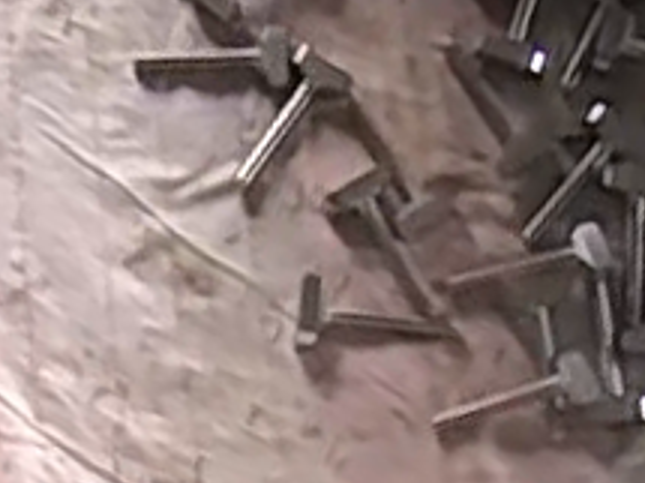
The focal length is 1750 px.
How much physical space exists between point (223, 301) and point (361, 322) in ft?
0.172

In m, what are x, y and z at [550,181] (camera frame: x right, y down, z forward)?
(0.087, -0.023, 0.678)

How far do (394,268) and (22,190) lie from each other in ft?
0.475

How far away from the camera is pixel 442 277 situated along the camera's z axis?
665mm

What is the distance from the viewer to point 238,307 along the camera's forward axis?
659mm

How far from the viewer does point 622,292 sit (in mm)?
665

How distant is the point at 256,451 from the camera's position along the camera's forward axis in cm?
64.1

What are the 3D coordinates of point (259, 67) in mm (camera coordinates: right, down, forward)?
(-25, -67, 681)

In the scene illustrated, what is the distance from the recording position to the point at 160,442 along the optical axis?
0.640m

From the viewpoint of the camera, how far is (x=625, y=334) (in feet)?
2.165

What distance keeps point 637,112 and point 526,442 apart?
13.8 centimetres

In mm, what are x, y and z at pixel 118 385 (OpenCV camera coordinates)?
(-76, 53, 646)

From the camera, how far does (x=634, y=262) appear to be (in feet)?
2.198

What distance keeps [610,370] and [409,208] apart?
0.096 meters

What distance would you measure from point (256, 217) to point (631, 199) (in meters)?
0.143

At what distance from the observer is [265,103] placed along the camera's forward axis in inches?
26.75

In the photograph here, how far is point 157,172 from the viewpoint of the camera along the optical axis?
673 mm

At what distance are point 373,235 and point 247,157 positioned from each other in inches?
2.26
